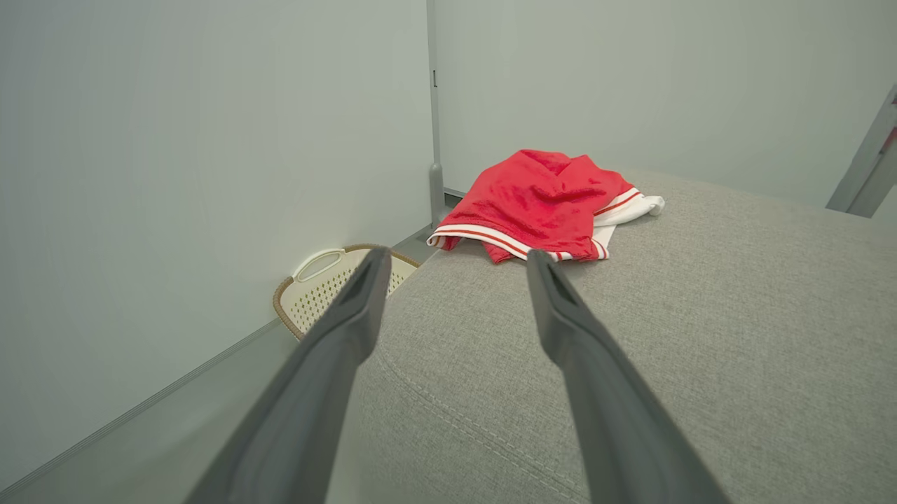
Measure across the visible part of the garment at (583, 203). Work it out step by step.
Physical span ~ 22.6 cm
Edge pixels: (455, 208), (662, 201)
Apparent span = sqrt((662 - 455)**2 + (208 - 201)**2) = 207 px
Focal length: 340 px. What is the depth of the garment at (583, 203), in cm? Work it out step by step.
Distance = focal length * physical span / apparent span = 340 * 22.6 / 207 = 37.1 cm
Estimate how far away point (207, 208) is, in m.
0.496
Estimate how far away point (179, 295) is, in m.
0.503
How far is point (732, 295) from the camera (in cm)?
27.5
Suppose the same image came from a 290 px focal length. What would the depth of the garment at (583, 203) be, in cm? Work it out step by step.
Distance = focal length * physical span / apparent span = 290 * 22.6 / 207 = 31.7 cm
